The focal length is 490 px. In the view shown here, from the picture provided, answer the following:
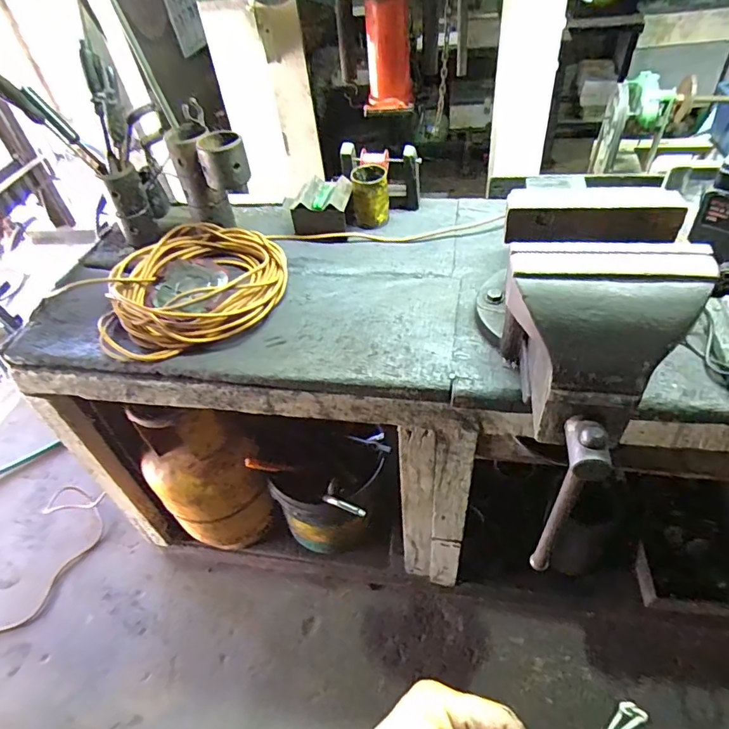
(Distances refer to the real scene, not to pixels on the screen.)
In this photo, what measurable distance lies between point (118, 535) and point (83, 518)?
5.49 inches

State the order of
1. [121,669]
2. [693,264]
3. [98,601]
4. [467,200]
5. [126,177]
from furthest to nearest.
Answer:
[98,601] → [121,669] → [467,200] → [126,177] → [693,264]

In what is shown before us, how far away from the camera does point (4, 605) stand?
1436 mm

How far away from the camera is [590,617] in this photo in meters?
1.216

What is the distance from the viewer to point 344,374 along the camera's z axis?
2.624 feet

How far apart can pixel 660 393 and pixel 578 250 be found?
328mm

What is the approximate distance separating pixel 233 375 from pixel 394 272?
382 millimetres

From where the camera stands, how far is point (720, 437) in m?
0.724

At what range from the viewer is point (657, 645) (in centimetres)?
114.7

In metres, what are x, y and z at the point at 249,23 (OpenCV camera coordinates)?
(-0.253, -0.749, 1.072)

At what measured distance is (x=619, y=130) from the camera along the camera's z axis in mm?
1120

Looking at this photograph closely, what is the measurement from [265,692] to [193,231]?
1.156 m

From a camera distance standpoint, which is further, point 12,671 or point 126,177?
point 12,671

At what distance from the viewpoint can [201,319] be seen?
2.979 ft

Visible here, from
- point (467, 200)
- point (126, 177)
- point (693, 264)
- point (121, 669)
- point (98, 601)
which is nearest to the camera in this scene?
point (693, 264)

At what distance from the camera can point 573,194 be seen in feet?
2.020

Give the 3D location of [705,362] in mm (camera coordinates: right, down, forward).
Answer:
(520, -3, 744)

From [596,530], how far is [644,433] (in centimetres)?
60.5

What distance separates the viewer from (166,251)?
40.31 inches

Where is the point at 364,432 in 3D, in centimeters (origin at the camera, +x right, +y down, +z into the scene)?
(-0.1, 16.6, 119.0)

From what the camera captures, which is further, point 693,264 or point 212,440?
point 212,440

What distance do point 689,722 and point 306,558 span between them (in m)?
0.960
